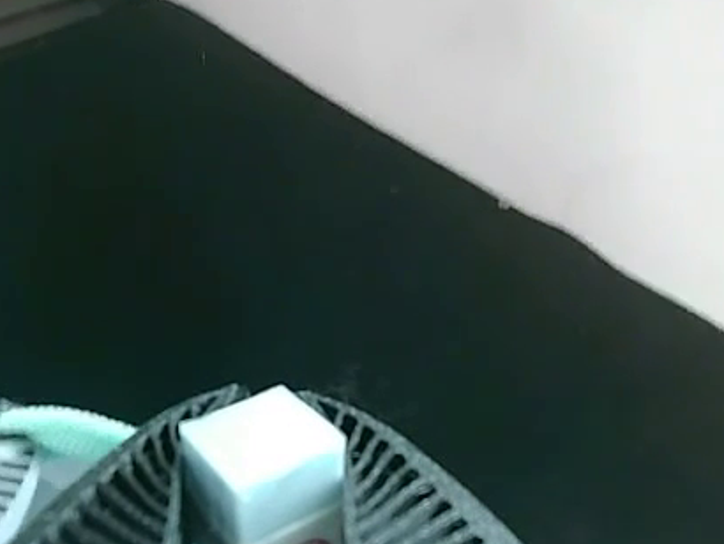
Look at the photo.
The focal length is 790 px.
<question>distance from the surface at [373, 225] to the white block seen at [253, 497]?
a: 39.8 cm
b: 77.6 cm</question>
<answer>a</answer>
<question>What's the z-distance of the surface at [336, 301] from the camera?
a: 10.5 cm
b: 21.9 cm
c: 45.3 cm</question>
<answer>c</answer>
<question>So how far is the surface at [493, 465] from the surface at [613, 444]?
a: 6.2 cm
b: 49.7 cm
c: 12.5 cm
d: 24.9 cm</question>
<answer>a</answer>
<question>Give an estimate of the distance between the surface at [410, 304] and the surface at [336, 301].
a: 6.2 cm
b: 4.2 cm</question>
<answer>b</answer>
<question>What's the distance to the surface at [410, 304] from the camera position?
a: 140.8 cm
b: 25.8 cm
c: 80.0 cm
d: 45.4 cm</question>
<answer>d</answer>
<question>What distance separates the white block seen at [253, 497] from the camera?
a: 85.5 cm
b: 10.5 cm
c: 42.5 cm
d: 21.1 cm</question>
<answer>b</answer>
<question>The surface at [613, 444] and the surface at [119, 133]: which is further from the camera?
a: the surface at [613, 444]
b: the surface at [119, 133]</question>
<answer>b</answer>
